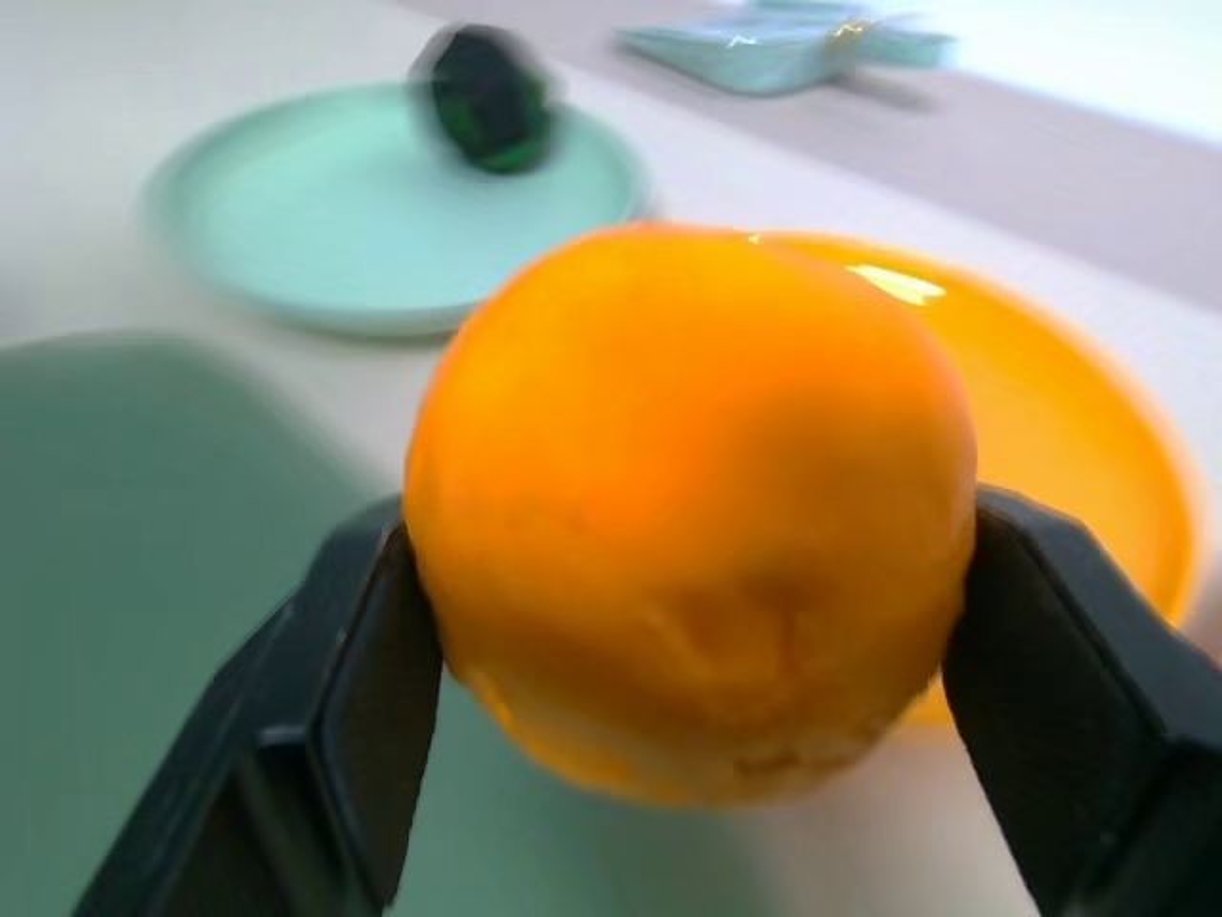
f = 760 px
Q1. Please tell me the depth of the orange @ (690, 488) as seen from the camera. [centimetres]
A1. around 7 centimetres

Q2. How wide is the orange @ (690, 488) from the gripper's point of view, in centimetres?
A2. around 6 centimetres

